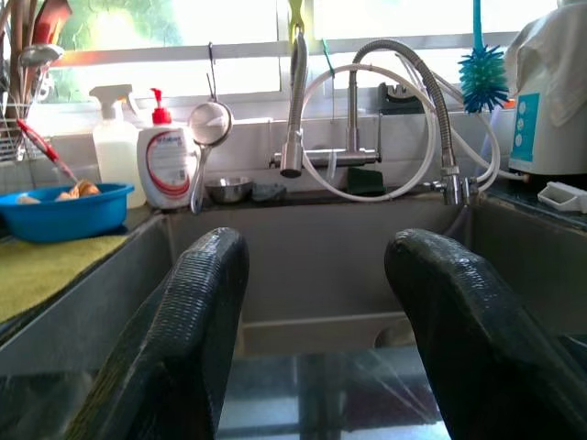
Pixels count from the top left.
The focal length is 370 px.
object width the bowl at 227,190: 7 cm
